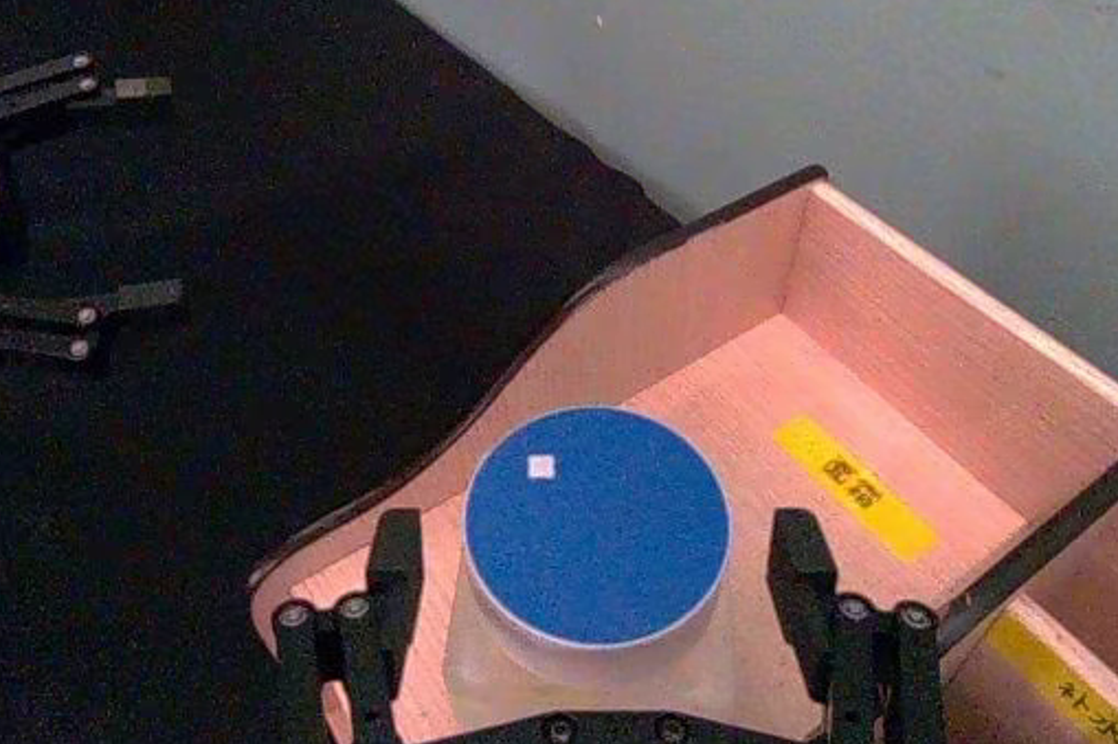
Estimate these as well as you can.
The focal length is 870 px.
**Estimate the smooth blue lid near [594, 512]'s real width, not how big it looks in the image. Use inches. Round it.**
2 inches

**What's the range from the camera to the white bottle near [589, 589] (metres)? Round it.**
0.14 metres

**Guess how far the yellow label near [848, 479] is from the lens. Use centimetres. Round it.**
24 centimetres

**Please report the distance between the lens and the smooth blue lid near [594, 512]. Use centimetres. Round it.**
15 centimetres

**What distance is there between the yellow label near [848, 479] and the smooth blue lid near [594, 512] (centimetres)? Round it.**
12 centimetres

